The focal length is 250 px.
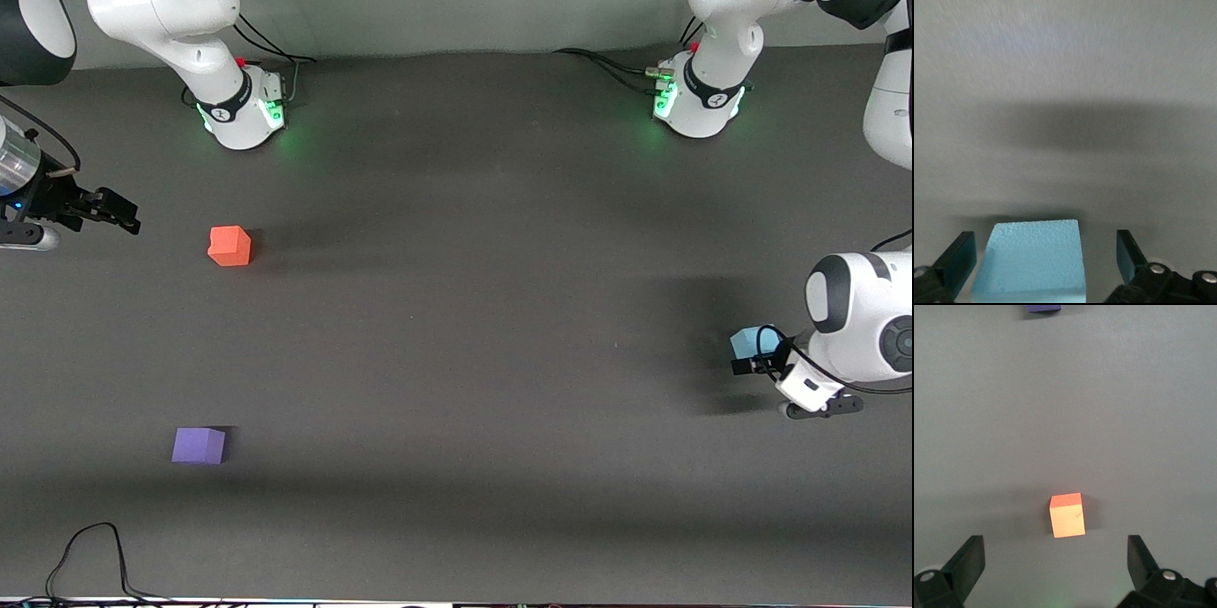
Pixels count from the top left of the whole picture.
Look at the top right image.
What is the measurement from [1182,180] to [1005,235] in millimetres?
122

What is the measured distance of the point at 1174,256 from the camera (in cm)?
18.3

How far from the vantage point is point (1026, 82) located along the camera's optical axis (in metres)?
0.145

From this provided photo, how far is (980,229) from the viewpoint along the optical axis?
0.572ft

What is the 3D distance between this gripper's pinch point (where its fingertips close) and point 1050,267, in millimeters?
35

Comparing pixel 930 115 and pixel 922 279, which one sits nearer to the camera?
pixel 922 279

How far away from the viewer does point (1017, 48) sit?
0.140 metres

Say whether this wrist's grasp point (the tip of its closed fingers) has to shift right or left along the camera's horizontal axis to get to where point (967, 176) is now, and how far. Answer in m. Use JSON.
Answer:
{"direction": "left", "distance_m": 0.053}

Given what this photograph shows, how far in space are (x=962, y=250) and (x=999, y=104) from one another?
0.282 feet

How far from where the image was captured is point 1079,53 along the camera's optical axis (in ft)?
0.463

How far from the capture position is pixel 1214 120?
154mm

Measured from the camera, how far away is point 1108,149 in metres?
0.158

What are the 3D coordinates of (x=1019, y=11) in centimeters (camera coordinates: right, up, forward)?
(-2.6, 7.7, 13.4)

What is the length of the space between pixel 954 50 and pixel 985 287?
0.424 ft

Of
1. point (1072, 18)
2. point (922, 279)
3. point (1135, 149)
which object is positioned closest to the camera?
point (922, 279)

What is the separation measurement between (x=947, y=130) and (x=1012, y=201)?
6.2cm

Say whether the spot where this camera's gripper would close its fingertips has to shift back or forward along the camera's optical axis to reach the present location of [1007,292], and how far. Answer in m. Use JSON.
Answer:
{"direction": "back", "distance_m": 0.048}

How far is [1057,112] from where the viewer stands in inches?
5.94

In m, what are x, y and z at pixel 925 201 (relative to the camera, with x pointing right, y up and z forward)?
(-0.098, -0.034, 0.167)

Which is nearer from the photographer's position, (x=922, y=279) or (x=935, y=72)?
(x=922, y=279)

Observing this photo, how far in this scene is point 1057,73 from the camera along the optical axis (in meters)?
0.144

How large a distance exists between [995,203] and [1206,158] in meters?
0.145

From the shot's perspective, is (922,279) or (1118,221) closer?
(922,279)

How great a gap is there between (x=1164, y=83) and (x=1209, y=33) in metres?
0.036

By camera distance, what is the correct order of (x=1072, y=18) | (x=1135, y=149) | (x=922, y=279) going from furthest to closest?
1. (x=1135, y=149)
2. (x=1072, y=18)
3. (x=922, y=279)

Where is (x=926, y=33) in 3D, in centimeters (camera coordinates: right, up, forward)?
(-7.9, 6.7, 13.7)

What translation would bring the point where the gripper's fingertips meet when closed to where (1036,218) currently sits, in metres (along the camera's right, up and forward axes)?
(-0.008, 0.017, 0.009)
